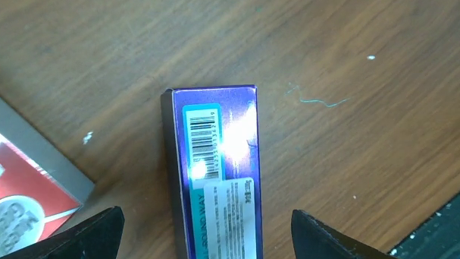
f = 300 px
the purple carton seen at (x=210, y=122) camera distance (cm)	16
